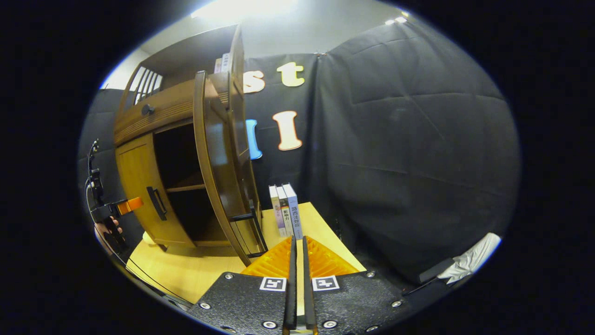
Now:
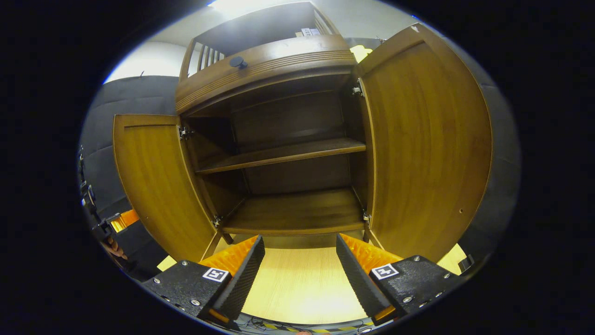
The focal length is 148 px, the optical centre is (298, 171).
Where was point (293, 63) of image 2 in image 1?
[180, 111]
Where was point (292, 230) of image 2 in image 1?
[195, 241]
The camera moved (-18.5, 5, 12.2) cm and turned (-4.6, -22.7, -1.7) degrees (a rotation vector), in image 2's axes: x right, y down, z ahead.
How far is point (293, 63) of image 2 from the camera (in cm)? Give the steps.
In image 1: (180, 111)
Lens distortion: too large to triangulate
Estimated depth ≈ 25.4 cm
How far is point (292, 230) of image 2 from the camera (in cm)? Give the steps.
In image 1: (195, 241)
Lens distortion: too large to triangulate
Estimated depth ≈ 41.3 cm
